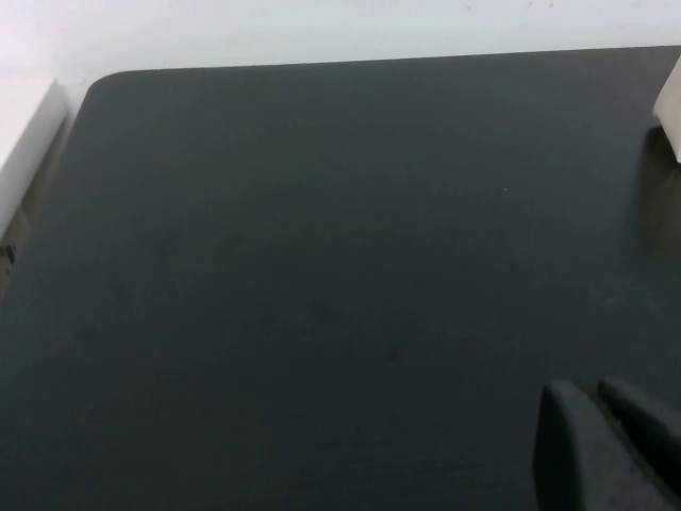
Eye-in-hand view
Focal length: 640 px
is the spot at pixel (133, 44) nearer to camera compared to the spot at pixel (298, 457)

No.

The spot at pixel (231, 159) — depth, in metres? No need to be exact. Just the number.

0.45

depth of the spot at pixel (594, 434)
Measure in metres. No need to be exact. Just the number.

0.09

How far is the white block @ (23, 138) from where the picture was taken, in metres? No need to be exact. Just the number.

0.50

